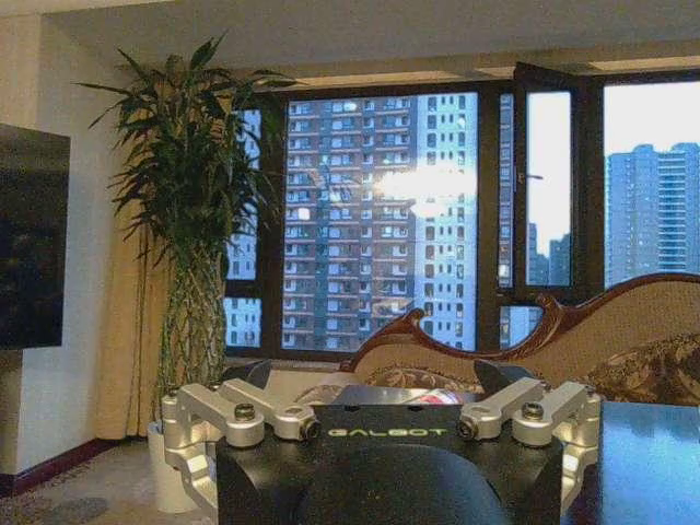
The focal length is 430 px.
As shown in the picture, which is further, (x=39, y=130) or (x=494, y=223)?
(x=494, y=223)

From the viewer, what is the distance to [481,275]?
2.321 metres

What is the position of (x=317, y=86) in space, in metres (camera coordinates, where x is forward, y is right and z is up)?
(2.373, -0.182, 0.990)

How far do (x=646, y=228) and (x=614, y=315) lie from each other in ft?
2.795

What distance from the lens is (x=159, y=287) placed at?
2.216 meters

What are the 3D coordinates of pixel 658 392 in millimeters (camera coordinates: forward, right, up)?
(1385, 998, -407)

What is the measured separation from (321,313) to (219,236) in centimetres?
86.3

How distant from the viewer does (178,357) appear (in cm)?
185.1

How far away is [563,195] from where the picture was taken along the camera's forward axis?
88.24 inches

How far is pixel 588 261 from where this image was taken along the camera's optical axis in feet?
7.271

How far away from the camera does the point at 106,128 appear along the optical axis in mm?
2039

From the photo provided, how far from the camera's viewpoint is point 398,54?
6.607ft

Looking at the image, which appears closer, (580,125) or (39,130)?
(39,130)

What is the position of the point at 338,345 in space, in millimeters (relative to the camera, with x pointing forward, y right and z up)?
(2419, -69, -438)

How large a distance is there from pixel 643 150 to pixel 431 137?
1.081 metres

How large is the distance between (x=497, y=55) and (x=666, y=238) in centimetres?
126.2

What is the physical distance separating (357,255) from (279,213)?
505 mm

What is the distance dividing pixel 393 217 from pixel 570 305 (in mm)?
1031

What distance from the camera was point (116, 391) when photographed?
2.128m

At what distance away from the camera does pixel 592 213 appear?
2.220m
